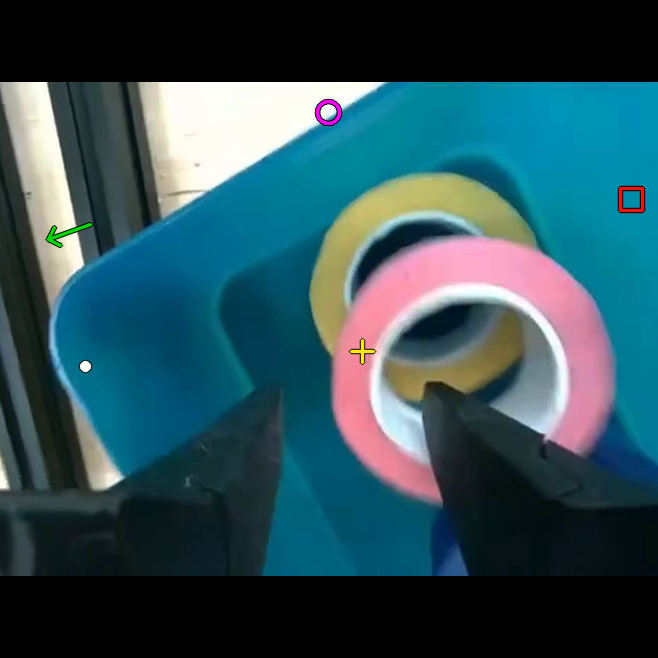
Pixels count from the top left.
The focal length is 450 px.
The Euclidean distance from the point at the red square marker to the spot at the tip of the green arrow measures 19.8 centimetres.
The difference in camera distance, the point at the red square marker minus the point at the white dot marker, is 2.2 centimetres.
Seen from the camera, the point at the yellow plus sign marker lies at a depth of 10.0 centimetres.
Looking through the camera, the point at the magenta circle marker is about 14.2 centimetres away.
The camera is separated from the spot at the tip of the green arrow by 16.4 centimetres.
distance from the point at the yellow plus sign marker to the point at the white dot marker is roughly 7.0 centimetres
